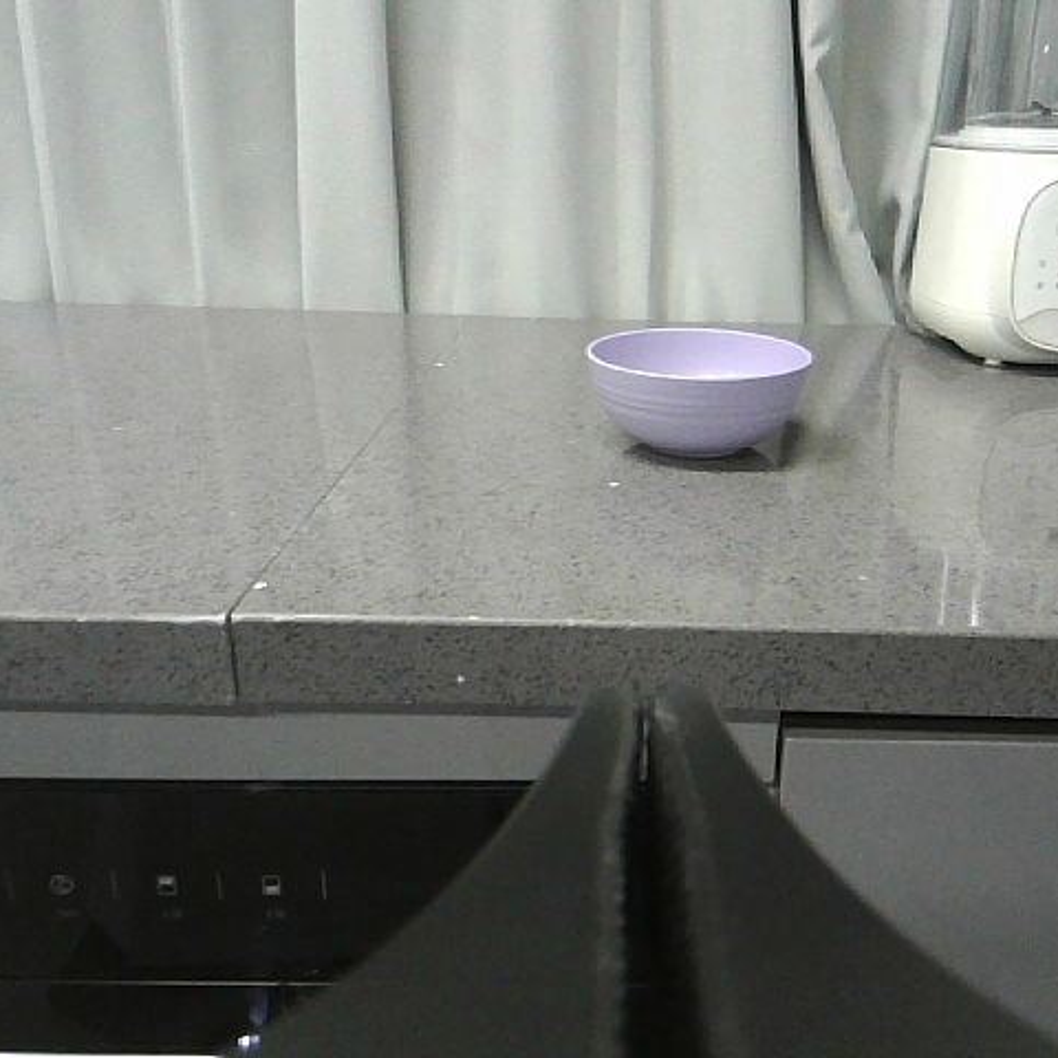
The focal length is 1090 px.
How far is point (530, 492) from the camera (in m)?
0.587
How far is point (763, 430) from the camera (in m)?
0.625
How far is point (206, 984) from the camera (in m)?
0.523
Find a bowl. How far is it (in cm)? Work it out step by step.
Position in the image: (691, 391)
Edge pixels: (598, 393), (799, 393)
Size in pixels = 799 - 598 = 201 px
Actual size ≈ 11.5 cm
Depth = focal length × actual size / size in pixels = 1090 × 11.5 / 201 = 62.4 cm
